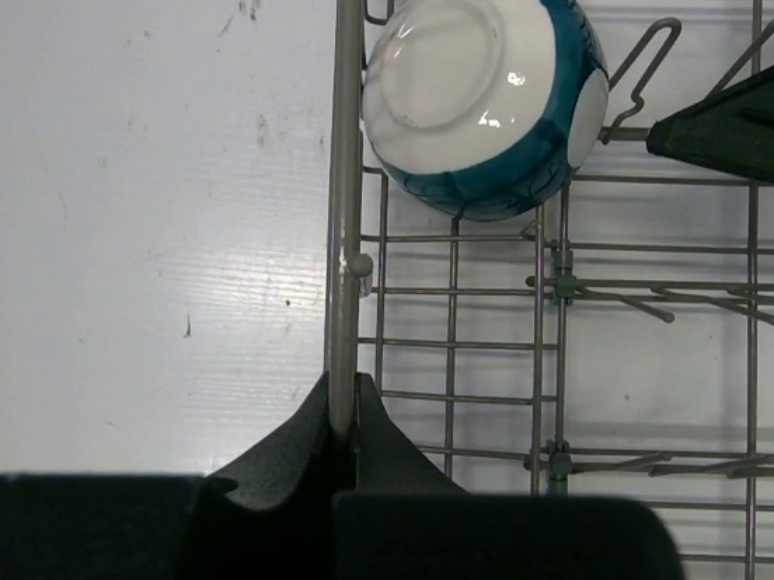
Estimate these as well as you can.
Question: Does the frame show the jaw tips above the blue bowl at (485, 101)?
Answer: no

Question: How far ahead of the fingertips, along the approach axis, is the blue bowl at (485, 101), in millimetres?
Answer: 127

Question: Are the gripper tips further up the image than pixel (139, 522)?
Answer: yes

